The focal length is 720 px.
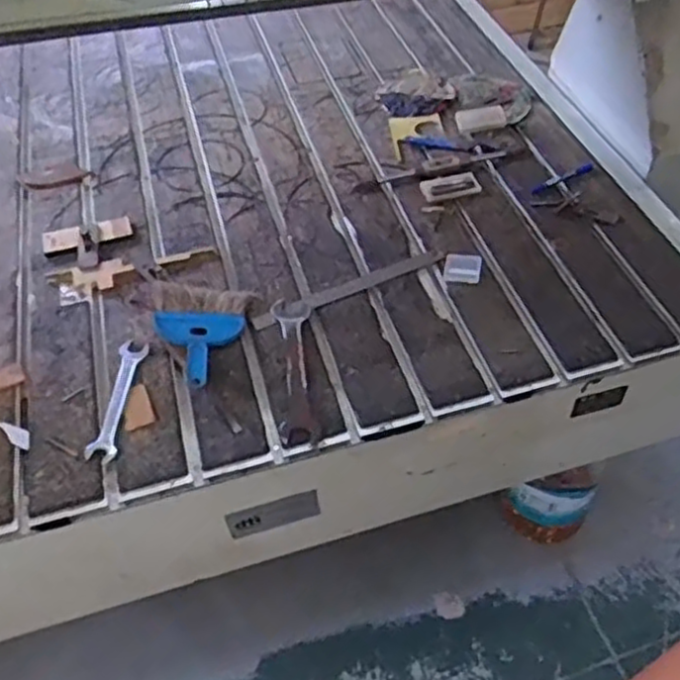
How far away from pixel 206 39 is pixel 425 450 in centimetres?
112.9

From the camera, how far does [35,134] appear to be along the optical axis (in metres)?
1.41

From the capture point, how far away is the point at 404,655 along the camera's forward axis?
1472 mm

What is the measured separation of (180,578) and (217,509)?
14.9cm

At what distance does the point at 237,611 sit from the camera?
148.3cm

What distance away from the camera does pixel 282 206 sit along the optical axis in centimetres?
123.8

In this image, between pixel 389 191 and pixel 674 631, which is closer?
pixel 389 191

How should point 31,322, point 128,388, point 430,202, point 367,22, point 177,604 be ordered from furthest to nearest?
1. point 367,22
2. point 177,604
3. point 430,202
4. point 31,322
5. point 128,388

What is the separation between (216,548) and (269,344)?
312mm

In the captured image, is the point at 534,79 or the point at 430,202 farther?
the point at 534,79

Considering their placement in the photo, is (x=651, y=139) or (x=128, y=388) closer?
(x=128, y=388)

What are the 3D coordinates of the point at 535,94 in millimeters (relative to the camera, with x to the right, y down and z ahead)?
(409, -513, 1459)

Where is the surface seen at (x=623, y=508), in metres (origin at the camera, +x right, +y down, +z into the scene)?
(0.665, 0.395, 1.637)

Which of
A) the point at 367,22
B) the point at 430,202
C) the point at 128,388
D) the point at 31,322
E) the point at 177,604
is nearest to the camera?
the point at 128,388

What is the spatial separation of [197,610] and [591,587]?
82.1 centimetres

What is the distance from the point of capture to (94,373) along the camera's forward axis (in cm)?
101.7

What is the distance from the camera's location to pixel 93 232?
3.895ft

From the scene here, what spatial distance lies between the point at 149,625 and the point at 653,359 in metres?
1.09

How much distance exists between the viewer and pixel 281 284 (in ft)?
3.67

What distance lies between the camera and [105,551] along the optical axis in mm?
1069

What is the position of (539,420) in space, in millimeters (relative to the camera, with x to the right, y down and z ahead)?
(296, 119, 1041)

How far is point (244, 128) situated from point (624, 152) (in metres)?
0.72

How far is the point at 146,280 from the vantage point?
112.2 cm
